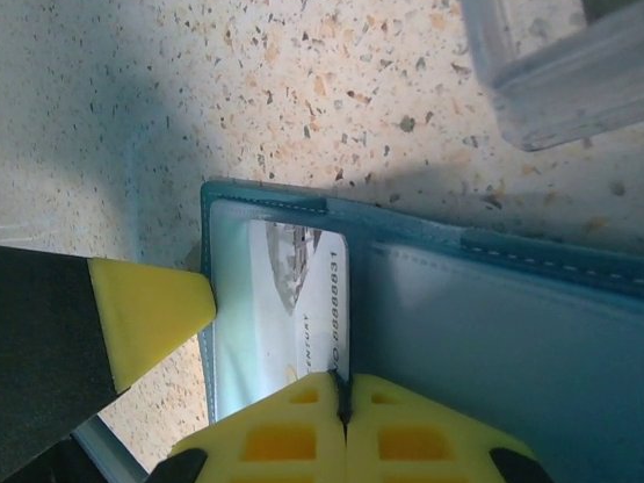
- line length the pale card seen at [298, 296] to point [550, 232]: 58 mm
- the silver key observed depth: can't see any silver key
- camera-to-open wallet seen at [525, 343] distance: 78 mm
